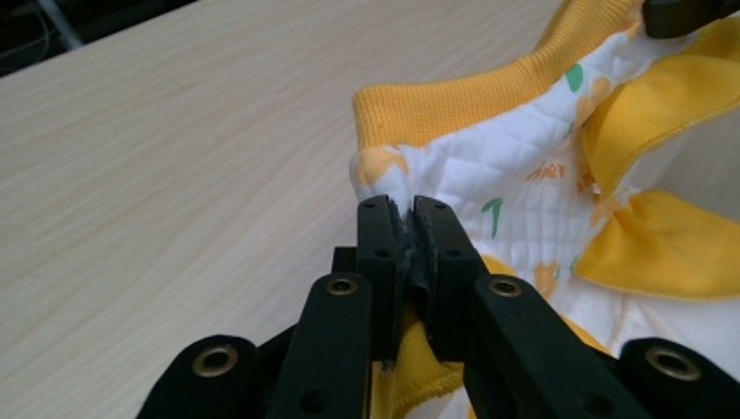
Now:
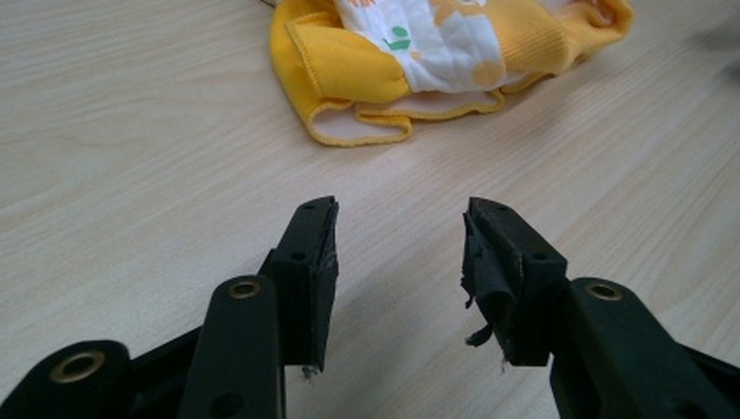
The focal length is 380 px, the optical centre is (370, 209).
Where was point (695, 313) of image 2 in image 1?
out of view
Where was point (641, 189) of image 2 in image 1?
out of view
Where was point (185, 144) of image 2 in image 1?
out of view
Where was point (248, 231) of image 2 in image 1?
out of view
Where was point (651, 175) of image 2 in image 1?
out of view
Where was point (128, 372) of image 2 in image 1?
on the gripper
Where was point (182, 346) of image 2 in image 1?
on the gripper
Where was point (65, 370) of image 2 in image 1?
on the gripper
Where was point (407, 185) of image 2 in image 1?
out of view
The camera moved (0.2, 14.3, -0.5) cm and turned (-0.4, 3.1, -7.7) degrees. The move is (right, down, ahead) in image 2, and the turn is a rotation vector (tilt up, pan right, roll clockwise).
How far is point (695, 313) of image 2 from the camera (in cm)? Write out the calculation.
Same point in image 1: out of view, so can't triangulate
Depth by eye ≈ 13.6 cm
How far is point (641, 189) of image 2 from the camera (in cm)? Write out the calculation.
Same point in image 1: out of view, so can't triangulate
Depth by eye ≈ 16.8 cm
